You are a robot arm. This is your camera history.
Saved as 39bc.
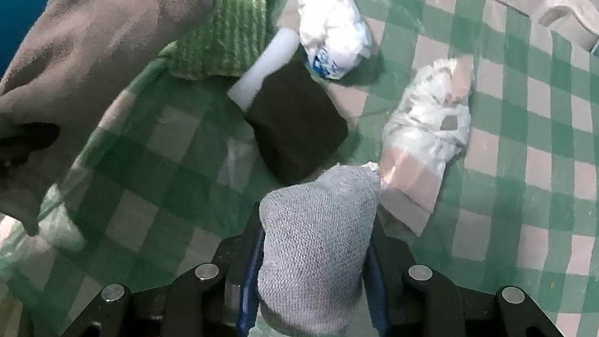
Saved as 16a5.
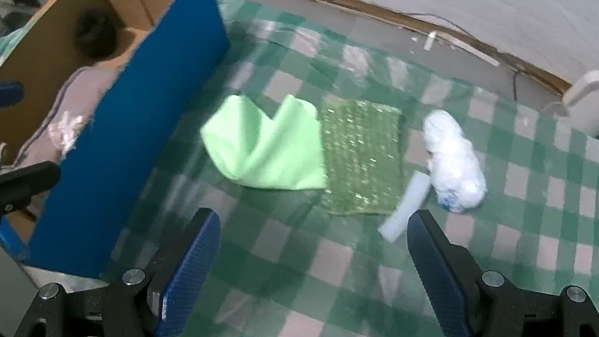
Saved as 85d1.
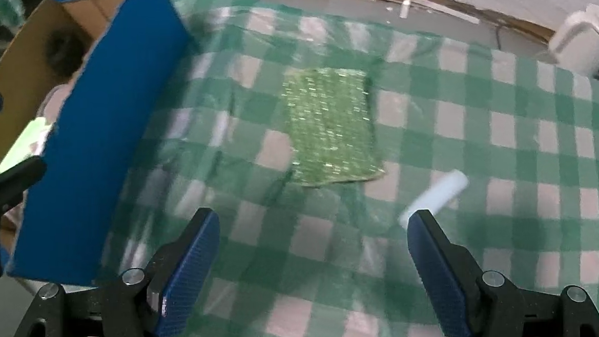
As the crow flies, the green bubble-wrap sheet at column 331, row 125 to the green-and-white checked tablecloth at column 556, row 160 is 24.0 centimeters.
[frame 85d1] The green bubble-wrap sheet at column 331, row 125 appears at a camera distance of 27.3 centimeters.
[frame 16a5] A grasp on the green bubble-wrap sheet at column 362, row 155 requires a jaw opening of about 7.4 centimeters.
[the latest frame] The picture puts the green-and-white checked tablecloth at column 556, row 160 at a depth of 25.5 centimeters.
